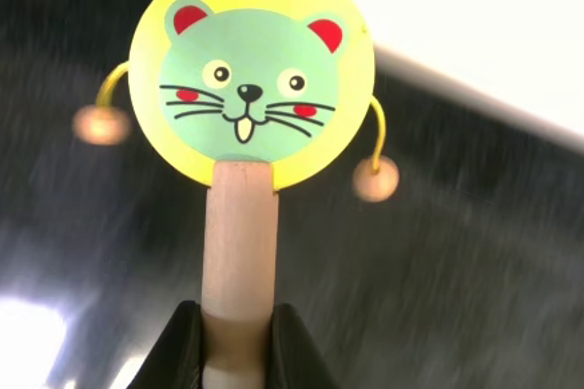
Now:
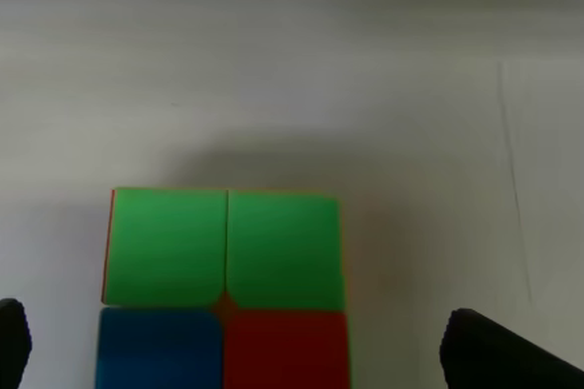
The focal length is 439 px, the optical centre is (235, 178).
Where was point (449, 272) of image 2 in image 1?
out of view
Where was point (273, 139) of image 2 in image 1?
out of view
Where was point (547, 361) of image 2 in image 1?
on the gripper
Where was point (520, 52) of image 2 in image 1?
out of view
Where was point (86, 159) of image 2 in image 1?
out of view
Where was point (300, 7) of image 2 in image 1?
out of view
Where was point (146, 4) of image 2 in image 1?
out of view
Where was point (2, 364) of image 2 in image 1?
on the gripper
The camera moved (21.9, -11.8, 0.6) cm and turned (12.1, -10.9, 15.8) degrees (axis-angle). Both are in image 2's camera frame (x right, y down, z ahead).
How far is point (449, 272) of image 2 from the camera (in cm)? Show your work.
Same point in image 1: out of view, so can't triangulate
Depth by eye ~ 15.6 cm
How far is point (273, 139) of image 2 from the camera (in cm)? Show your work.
Same point in image 1: out of view, so can't triangulate
Depth by eye ~ 16.7 cm
